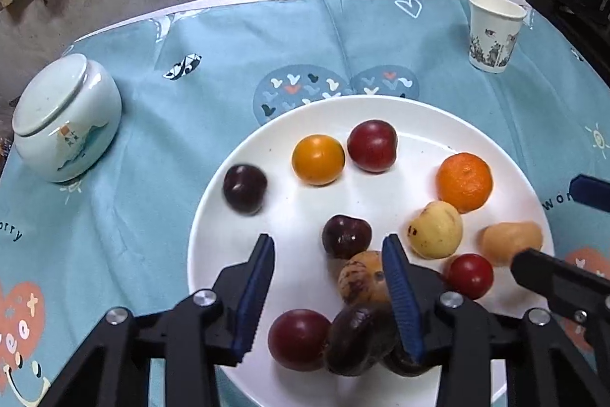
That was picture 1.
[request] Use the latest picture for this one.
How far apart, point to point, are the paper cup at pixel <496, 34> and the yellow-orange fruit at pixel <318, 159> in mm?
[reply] 250
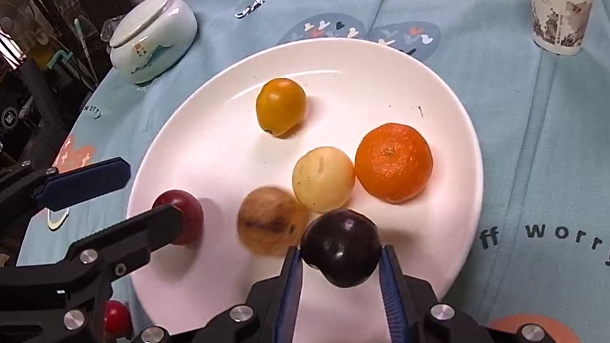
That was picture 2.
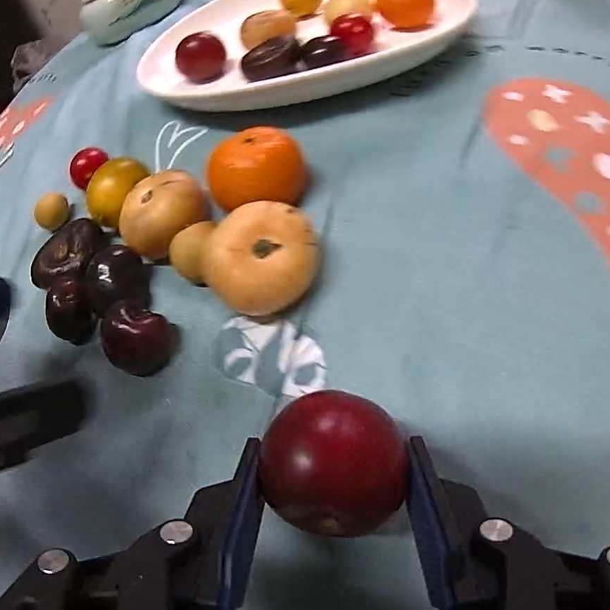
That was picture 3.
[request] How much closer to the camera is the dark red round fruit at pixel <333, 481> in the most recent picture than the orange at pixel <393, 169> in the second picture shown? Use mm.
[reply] 65
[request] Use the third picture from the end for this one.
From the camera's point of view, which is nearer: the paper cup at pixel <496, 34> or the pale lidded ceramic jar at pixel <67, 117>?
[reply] pale lidded ceramic jar
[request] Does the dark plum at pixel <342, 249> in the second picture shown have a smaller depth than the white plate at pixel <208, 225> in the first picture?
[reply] yes
